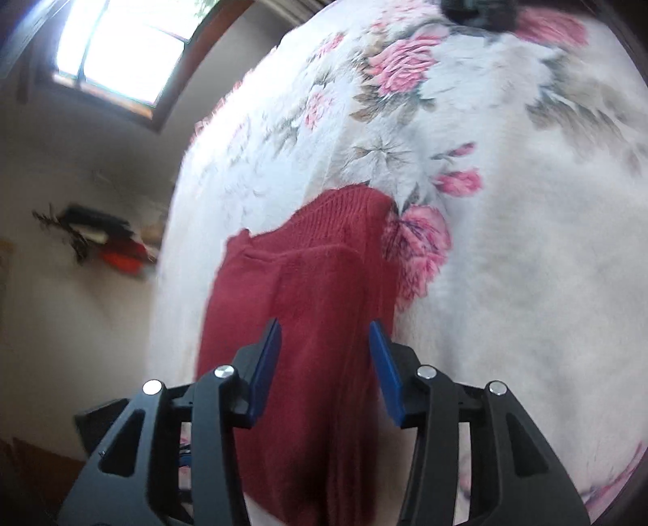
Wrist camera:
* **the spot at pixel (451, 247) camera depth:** 130 mm
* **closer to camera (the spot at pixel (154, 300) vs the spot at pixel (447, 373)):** the spot at pixel (447, 373)
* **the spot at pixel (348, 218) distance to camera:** 180 mm
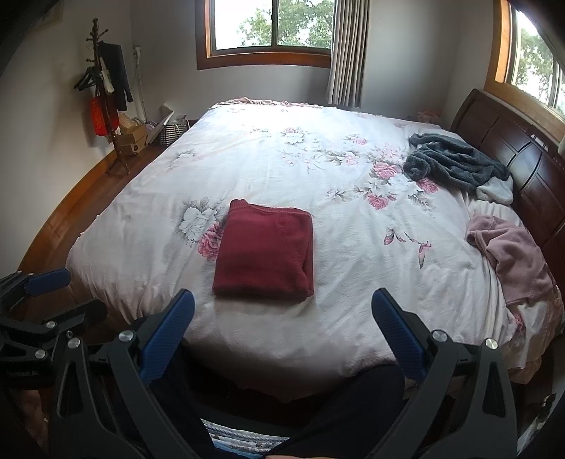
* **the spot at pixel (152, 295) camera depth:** 456 mm
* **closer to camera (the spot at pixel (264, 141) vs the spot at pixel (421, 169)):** the spot at pixel (421, 169)
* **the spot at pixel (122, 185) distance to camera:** 1581 mm
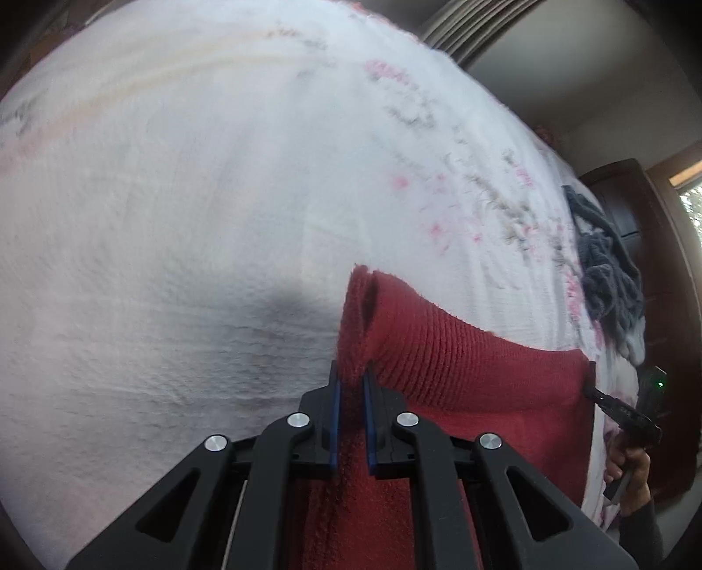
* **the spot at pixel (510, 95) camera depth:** 988 mm
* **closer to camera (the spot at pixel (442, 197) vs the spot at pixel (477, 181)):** the spot at pixel (442, 197)
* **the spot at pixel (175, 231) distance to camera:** 124 mm
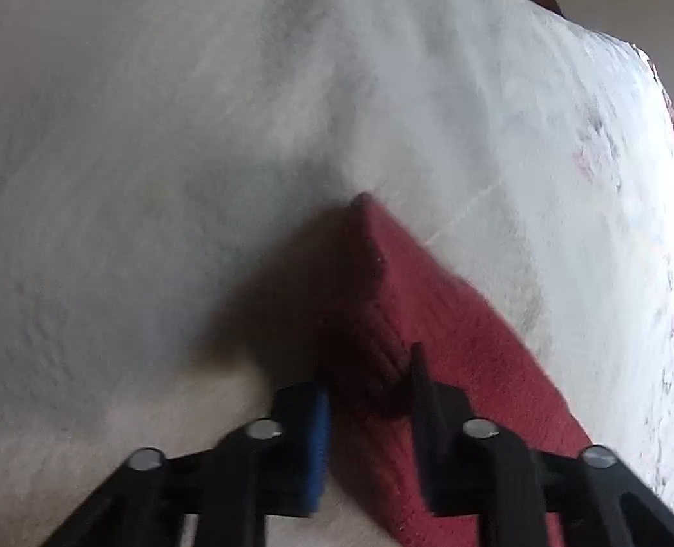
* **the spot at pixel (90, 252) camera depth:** 82 mm
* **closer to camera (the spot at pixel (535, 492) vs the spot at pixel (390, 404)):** the spot at pixel (535, 492)
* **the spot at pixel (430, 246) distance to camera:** 149 mm
